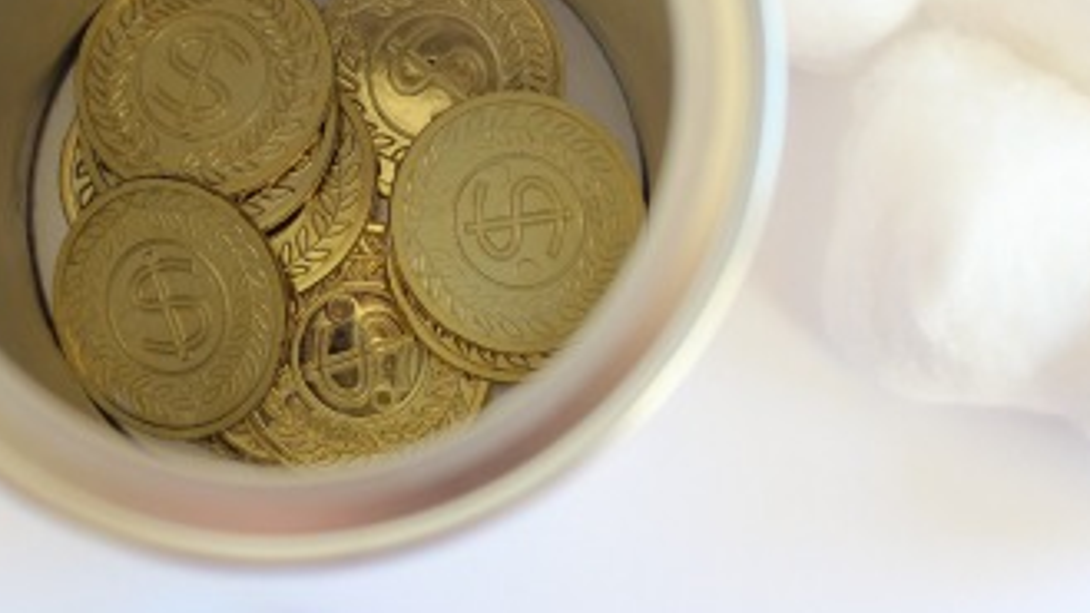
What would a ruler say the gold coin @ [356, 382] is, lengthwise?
About 1.2 in
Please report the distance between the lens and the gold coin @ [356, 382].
About 14.7 in
